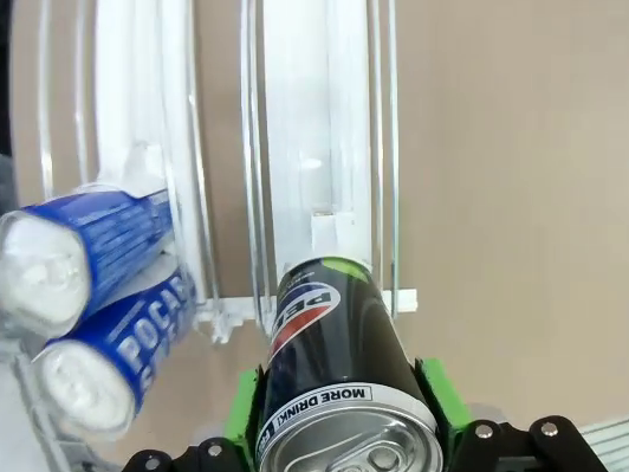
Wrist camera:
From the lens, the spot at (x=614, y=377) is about 12.9 in away.
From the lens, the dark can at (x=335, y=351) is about 5.0 in away.
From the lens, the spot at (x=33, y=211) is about 5.7 in away.
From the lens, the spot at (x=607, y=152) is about 11.0 in away.
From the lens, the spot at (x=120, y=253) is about 6.9 in away.
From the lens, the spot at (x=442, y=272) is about 11.7 in away.
